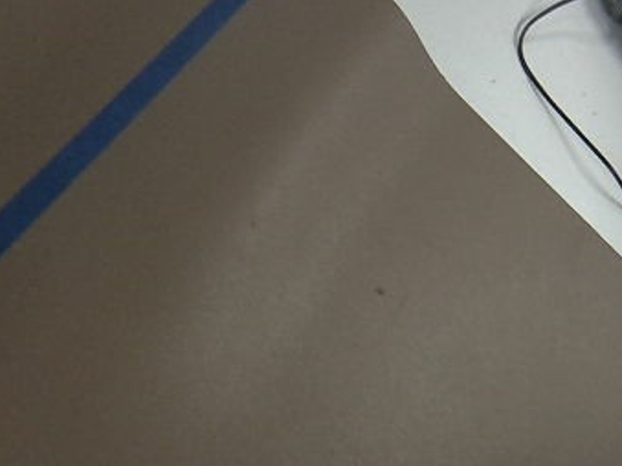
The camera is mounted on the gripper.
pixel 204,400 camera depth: 29.4cm.
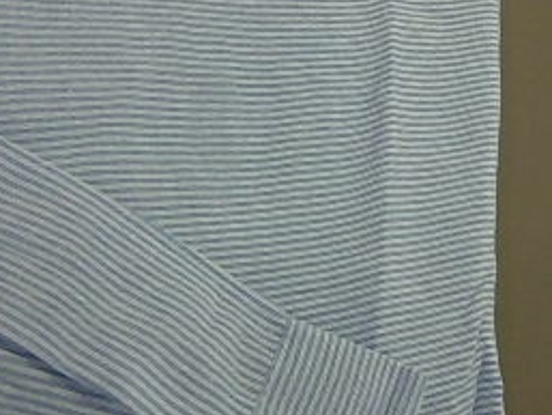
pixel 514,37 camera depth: 38.0cm.
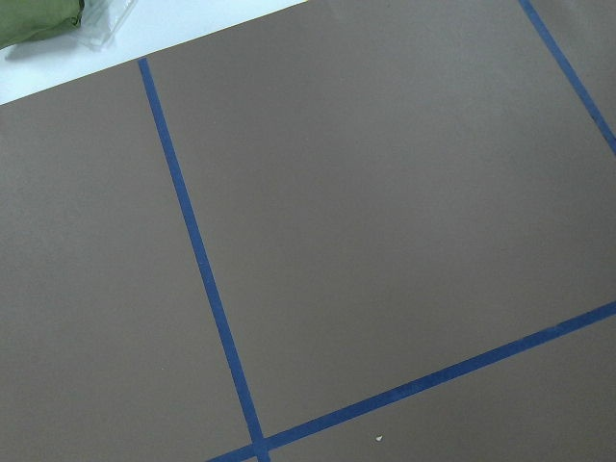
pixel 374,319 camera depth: 38.6cm.
